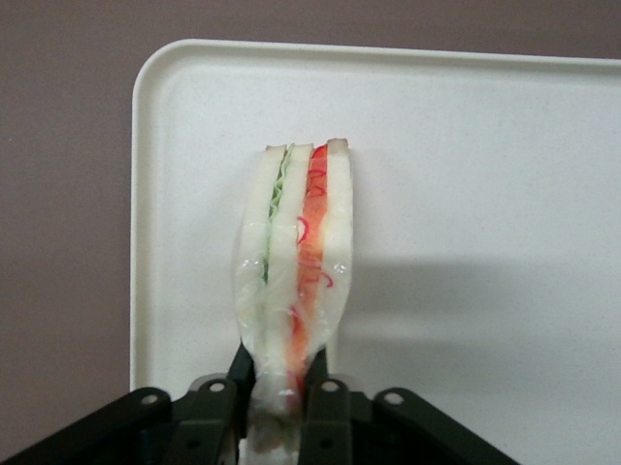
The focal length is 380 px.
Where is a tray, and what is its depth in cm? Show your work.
Location: (483, 307)
Opposite edges: (371, 392), (387, 49)
Apparent size = √((387 − 371)² + (392 − 49)²) = 343 px
Physical size ≈ 19.8 cm
Distance = focal length × physical size / apparent size = 380 × 19.8 / 343 = 21.9 cm
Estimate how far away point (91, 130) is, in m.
0.221
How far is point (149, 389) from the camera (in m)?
0.114
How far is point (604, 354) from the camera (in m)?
0.223
